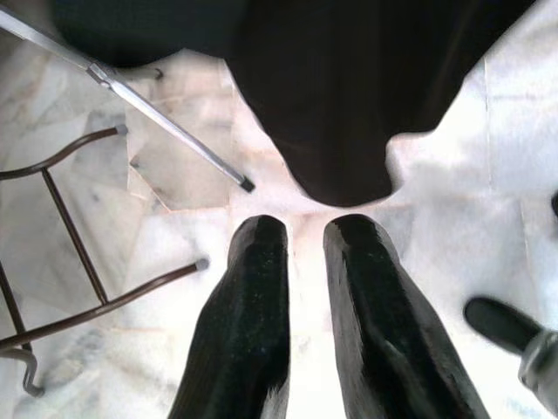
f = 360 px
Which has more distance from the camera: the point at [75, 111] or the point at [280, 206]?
The point at [75, 111].
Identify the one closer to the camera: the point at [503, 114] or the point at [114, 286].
The point at [503, 114].
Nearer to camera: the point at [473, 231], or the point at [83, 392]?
The point at [473, 231].
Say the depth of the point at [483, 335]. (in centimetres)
62.5 cm.
